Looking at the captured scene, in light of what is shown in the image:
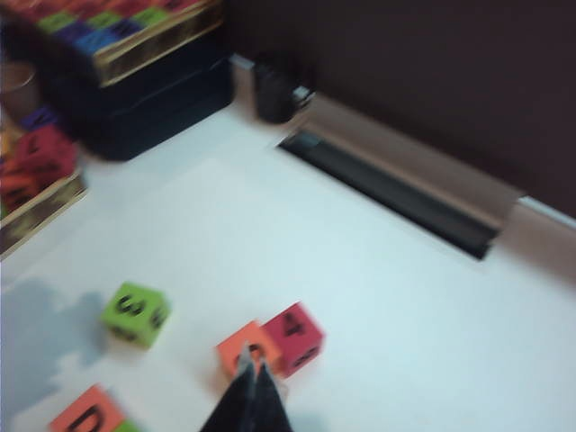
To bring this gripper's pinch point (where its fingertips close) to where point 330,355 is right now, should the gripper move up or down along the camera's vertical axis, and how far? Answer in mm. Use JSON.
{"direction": "down", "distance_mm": 129}

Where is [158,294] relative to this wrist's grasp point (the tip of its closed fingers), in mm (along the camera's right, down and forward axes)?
(-145, 55, 376)

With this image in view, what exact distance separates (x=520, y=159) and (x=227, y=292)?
0.447 meters

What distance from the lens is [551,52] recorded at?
0.469m

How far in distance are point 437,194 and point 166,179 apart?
1.410ft

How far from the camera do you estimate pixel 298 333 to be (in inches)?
17.61

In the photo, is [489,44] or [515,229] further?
[515,229]

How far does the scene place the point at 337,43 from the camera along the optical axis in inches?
25.34

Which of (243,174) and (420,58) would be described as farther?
(243,174)

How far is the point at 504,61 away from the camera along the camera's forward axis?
50.8 centimetres

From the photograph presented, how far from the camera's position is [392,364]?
0.481m

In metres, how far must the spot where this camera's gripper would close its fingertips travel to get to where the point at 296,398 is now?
0.395

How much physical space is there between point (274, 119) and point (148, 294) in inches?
15.62

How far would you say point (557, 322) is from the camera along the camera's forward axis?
1.698ft

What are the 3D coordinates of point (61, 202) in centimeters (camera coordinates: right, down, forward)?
(-33.5, -1.8, 59.6)

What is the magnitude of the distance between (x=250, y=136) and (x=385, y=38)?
272 mm

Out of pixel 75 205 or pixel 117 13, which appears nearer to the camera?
pixel 75 205

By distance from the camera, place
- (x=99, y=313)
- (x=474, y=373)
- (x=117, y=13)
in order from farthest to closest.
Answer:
(x=117, y=13), (x=99, y=313), (x=474, y=373)

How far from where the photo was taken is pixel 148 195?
2.070ft

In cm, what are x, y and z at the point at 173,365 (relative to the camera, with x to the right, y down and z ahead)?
(-13.7, 17.4, 47.2)

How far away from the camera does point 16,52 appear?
0.719 meters

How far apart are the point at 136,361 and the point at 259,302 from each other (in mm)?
157

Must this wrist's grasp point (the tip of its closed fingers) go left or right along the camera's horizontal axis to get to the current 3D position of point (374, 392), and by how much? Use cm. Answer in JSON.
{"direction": "right", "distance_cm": 10.0}

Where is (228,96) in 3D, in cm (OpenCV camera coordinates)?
(-11.9, -21.7, 75.4)

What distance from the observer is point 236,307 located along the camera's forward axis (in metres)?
0.519

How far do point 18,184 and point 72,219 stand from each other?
8.2 cm

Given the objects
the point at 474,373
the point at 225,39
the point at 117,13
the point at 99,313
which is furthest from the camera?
the point at 225,39
